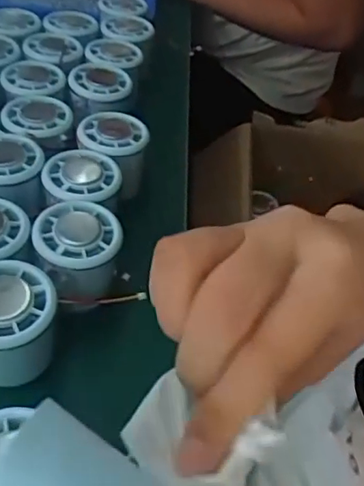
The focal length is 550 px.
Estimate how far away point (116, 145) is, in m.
0.431
